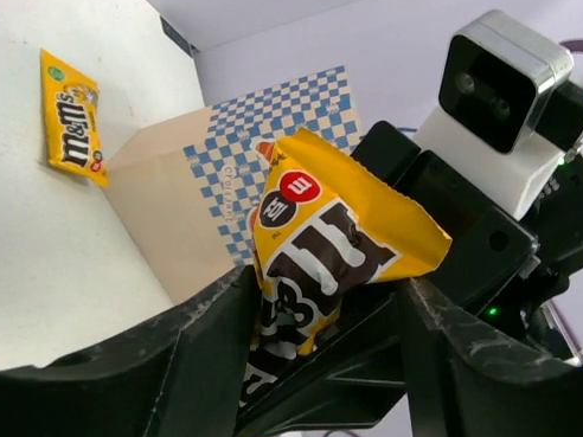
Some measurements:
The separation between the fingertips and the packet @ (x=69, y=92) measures 0.441 meters.
